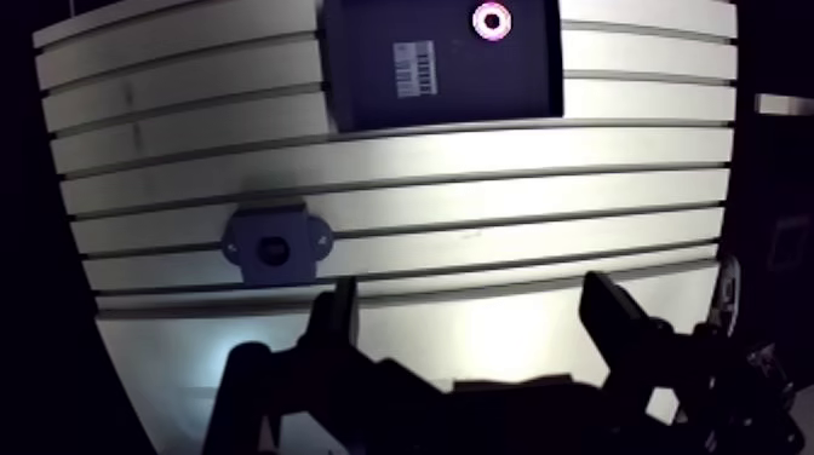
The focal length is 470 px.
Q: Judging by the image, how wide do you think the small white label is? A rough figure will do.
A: 37 mm
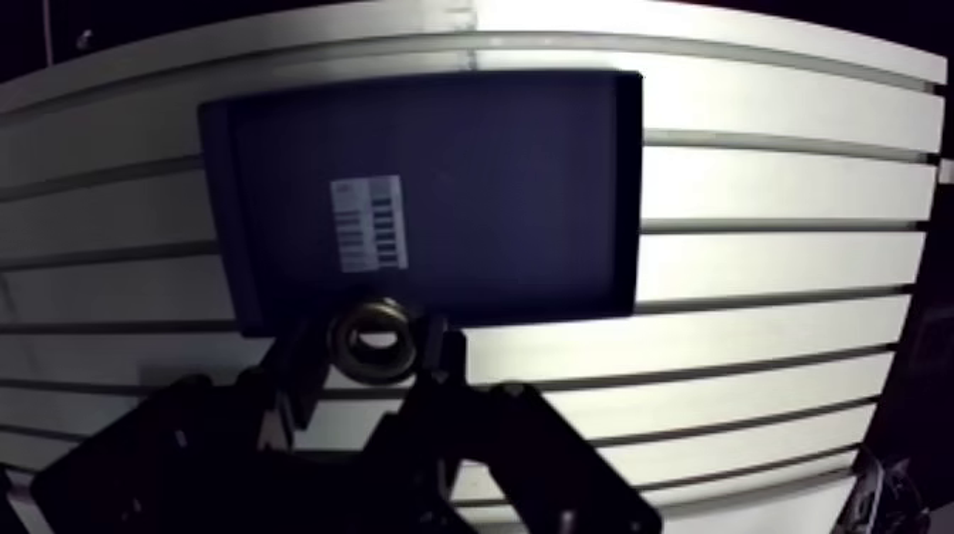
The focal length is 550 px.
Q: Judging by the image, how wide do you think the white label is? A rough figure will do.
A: 36 mm
